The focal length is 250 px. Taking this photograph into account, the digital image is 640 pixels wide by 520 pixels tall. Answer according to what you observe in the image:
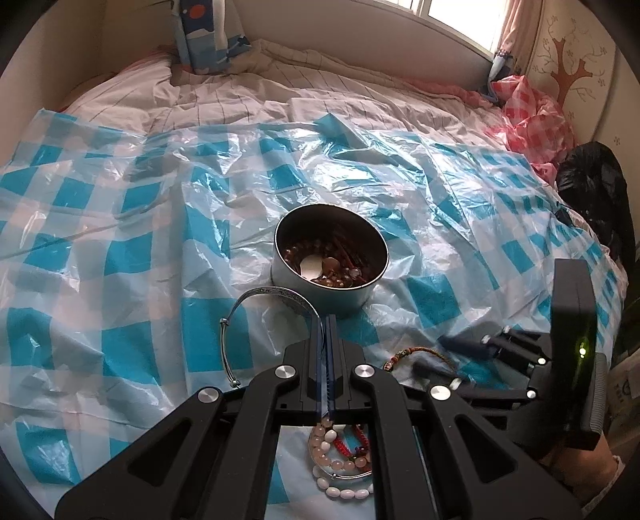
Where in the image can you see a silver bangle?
[273,290]

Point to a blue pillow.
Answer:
[205,36]

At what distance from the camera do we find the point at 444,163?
0.457 metres

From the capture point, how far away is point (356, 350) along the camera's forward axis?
9.6 cm

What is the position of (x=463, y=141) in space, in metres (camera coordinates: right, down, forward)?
(0.468, -0.384, 0.629)

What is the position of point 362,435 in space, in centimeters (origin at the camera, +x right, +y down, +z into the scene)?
(3.2, 12.7, 14.5)

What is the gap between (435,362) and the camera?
0.622ft

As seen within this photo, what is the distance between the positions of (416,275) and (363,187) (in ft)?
0.509

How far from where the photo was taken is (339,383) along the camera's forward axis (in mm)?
76

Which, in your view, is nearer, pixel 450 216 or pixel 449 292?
pixel 449 292

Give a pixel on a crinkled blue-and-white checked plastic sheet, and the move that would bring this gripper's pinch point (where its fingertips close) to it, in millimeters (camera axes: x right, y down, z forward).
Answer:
[119, 240], offset (-222, -58, 79)

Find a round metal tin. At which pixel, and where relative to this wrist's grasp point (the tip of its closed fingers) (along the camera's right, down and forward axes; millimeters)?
(321, 295), offset (2, -10, 49)

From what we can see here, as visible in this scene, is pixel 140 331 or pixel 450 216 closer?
pixel 140 331

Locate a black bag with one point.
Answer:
(593, 187)

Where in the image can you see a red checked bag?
(531, 119)

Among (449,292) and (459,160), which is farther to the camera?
(459,160)

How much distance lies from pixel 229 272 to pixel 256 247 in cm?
4.4

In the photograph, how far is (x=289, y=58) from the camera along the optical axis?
0.688 meters

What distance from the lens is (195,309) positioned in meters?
0.163

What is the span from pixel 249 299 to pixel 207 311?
0.041m

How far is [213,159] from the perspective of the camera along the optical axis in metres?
0.336

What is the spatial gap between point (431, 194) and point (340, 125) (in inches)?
8.65

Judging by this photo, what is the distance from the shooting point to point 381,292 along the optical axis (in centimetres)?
23.4
